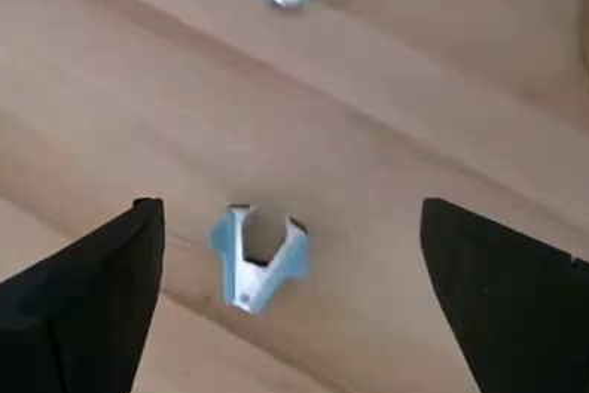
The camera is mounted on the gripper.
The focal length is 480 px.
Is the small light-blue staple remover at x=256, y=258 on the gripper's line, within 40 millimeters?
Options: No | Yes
No
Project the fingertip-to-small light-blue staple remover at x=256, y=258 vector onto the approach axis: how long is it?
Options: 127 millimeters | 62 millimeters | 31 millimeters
127 millimeters
